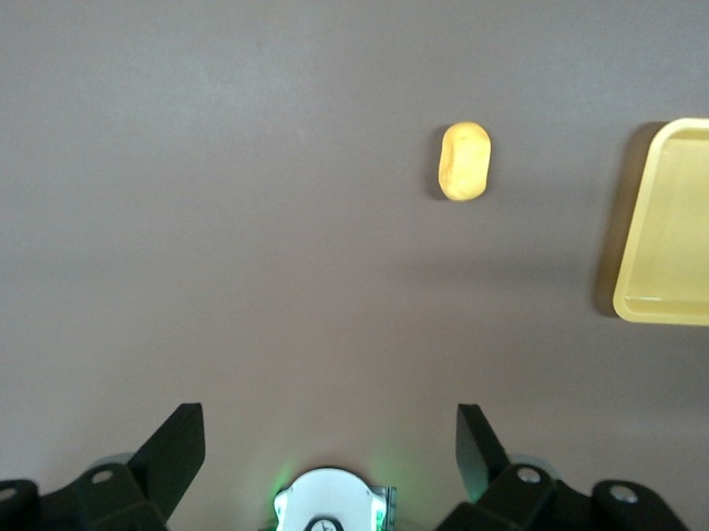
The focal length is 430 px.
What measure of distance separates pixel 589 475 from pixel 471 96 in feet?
1.956

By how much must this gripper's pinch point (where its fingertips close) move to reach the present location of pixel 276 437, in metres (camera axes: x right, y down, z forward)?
(-0.118, 0.201, 0.508)

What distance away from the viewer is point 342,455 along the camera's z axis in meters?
0.677

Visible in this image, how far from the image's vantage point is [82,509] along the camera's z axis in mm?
94

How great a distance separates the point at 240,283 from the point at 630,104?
0.545 meters

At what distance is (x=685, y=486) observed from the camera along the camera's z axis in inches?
26.04

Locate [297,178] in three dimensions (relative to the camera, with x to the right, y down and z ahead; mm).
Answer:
(-78, -118, 553)

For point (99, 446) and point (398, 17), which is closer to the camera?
point (398, 17)

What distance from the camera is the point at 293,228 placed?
0.572m

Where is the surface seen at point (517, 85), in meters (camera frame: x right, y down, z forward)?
(0.193, -0.223, 0.515)

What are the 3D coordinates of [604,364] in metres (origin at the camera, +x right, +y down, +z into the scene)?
(0.353, 0.135, 0.610)

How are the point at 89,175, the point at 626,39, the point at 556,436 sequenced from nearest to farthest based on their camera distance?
the point at 626,39 → the point at 89,175 → the point at 556,436

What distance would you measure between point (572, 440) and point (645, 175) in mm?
399

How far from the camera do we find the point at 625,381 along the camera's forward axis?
61.6 centimetres

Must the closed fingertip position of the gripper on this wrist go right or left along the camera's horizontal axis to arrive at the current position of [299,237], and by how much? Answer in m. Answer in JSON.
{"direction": "left", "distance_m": 0.068}

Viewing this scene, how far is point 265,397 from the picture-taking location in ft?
2.137

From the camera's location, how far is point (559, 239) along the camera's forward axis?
563mm

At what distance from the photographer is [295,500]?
67.1 centimetres

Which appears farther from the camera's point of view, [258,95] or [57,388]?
[57,388]

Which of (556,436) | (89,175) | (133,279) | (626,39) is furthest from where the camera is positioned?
(556,436)

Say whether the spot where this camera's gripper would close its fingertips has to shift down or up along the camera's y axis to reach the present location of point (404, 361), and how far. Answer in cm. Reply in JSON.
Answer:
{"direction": "down", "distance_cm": 7.0}

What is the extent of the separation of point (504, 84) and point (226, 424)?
2.042ft

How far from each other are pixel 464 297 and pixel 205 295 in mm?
362

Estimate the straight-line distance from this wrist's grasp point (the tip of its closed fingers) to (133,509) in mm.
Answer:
86

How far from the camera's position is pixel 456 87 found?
0.519 meters

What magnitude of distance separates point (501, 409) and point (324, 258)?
1.145ft
